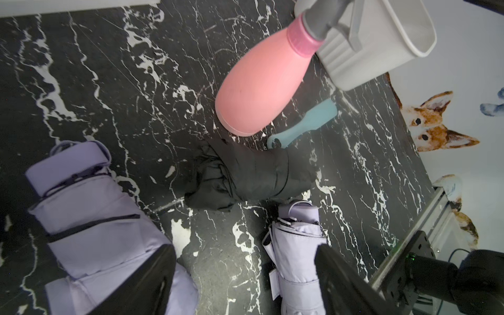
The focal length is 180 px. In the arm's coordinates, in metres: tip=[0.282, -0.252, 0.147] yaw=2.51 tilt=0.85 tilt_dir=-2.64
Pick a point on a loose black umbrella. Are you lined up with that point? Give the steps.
Loose black umbrella: at (253, 174)
Spot straight below the gripper: (198, 228)
Error right in the picture ≈ 0.046 m
Error up in the picture ≈ 0.054 m
Picture right, in the arm's axes = (cos(yaw), sin(yaw)) = (cos(2.51), sin(2.51)) = (-0.807, 0.590)
Picture up, in the arm's axes = (-sin(yaw), cos(yaw)) = (-0.590, -0.807)
Move = error right × picture right + error up × picture up = 0.046 × (-0.807, 0.590) + 0.054 × (-0.590, -0.807) = (-0.069, -0.016) m
Goal = tip + move = (0.282, -0.252) + (-0.069, -0.016) = (0.213, -0.268) m
Distance to move = √((-0.069)² + (-0.016)²) = 0.071 m
Lined up (within 0.02 m)? 0.071 ≥ 0.02, so no
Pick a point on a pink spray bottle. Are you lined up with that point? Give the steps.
Pink spray bottle: at (261, 82)
Spot straight below the gripper: (198, 228)
Error right in the picture ≈ 0.033 m
Error up in the picture ≈ 0.134 m
Picture right, in the arm's axes = (cos(yaw), sin(yaw)) = (cos(2.51), sin(2.51)) = (-0.807, 0.590)
Picture up, in the arm's axes = (-sin(yaw), cos(yaw)) = (-0.590, -0.807)
Move = error right × picture right + error up × picture up = 0.033 × (-0.807, 0.590) + 0.134 × (-0.590, -0.807) = (-0.106, -0.089) m
Goal = tip + move = (0.282, -0.252) + (-0.106, -0.089) = (0.176, -0.341) m
Distance to move = √((-0.106)² + (-0.089)²) = 0.138 m
Lined up (within 0.02 m)? 0.138 ≥ 0.02, so no
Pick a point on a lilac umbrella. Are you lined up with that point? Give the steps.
Lilac umbrella: at (89, 218)
Spot straight below the gripper: (198, 228)
Error right in the picture ≈ -0.094 m
Error up in the picture ≈ 0.015 m
Picture right, in the arm's axes = (cos(yaw), sin(yaw)) = (cos(2.51), sin(2.51)) = (-0.807, 0.590)
Picture up, in the arm's axes = (-sin(yaw), cos(yaw)) = (-0.590, -0.807)
Move = error right × picture right + error up × picture up = -0.094 × (-0.807, 0.590) + 0.015 × (-0.590, -0.807) = (0.067, -0.068) m
Goal = tip + move = (0.282, -0.252) + (0.067, -0.068) = (0.349, -0.320) m
Distance to move = √(0.067² + (-0.068)²) = 0.095 m
Lined up (within 0.02 m)? 0.095 ≥ 0.02, so no
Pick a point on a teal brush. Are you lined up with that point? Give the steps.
Teal brush: at (305, 123)
Spot straight below the gripper: (198, 228)
Error right in the picture ≈ 0.170 m
Error up in the picture ≈ 0.154 m
Picture right, in the arm's axes = (cos(yaw), sin(yaw)) = (cos(2.51), sin(2.51)) = (-0.807, 0.590)
Picture up, in the arm's axes = (-sin(yaw), cos(yaw)) = (-0.590, -0.807)
Move = error right × picture right + error up × picture up = 0.170 × (-0.807, 0.590) + 0.154 × (-0.590, -0.807) = (-0.228, -0.024) m
Goal = tip + move = (0.282, -0.252) + (-0.228, -0.024) = (0.054, -0.276) m
Distance to move = √((-0.228)² + (-0.024)²) = 0.229 m
Lined up (within 0.02 m)? 0.229 ≥ 0.02, so no
